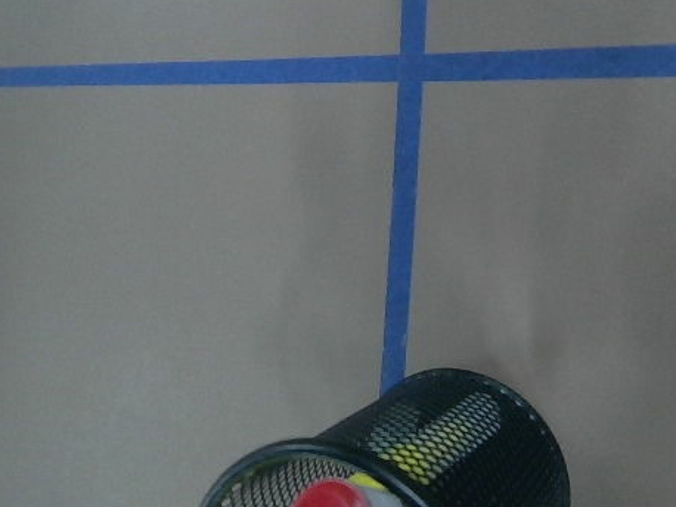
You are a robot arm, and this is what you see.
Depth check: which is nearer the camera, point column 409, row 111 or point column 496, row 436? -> point column 496, row 436
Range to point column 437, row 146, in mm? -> 249mm
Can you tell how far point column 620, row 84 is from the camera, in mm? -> 215mm
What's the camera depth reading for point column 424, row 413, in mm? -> 212mm
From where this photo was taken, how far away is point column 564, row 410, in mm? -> 232mm
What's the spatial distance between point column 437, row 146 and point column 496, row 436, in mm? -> 105mm
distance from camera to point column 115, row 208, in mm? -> 333mm
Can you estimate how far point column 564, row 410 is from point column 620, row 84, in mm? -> 112mm
